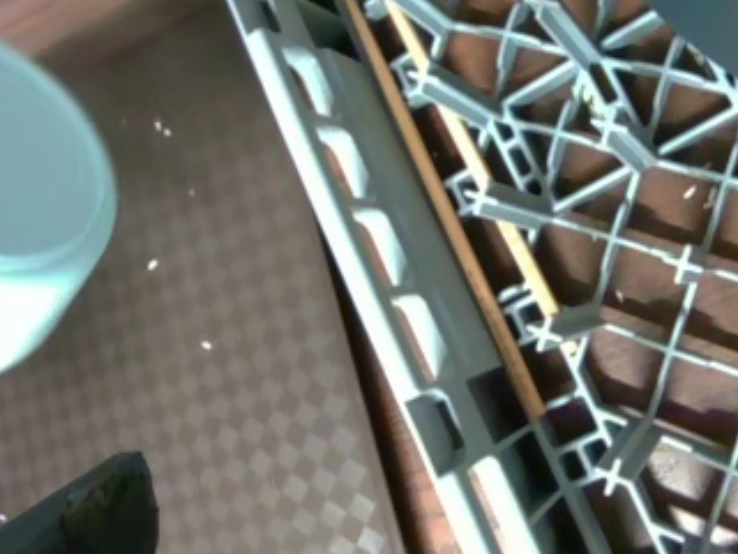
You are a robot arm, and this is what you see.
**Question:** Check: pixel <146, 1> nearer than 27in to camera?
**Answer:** yes

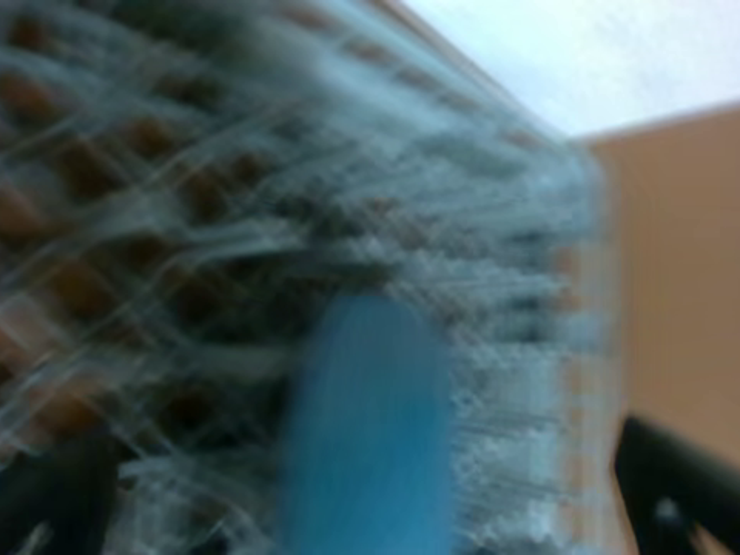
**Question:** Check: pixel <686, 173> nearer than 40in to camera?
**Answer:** yes

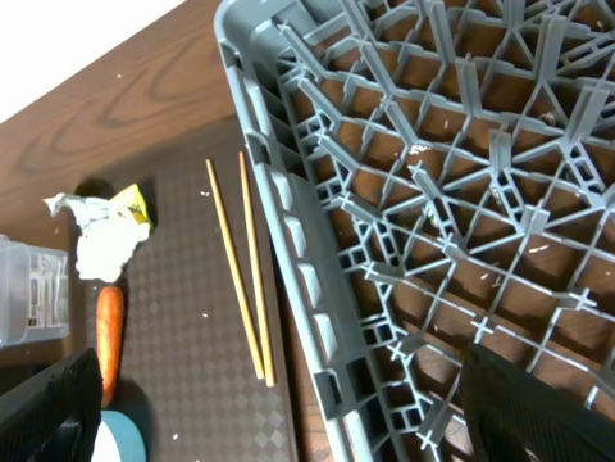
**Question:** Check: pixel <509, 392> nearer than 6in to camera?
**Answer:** yes

